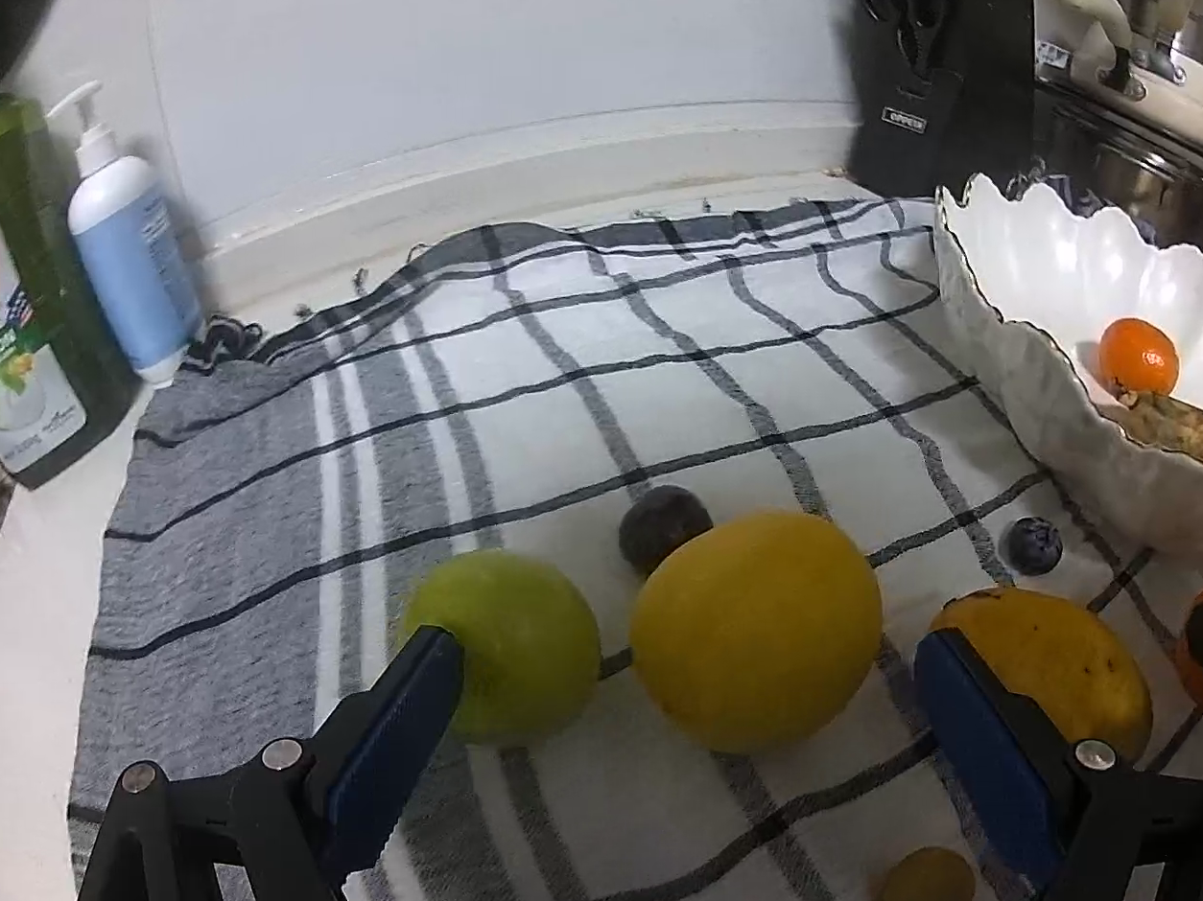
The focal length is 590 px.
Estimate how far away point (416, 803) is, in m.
0.123
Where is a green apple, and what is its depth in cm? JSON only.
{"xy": [528, 629], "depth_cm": 11.7}
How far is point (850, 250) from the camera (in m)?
0.332
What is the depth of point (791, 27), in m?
0.365
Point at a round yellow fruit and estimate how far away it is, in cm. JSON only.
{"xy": [756, 629], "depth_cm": 11.5}
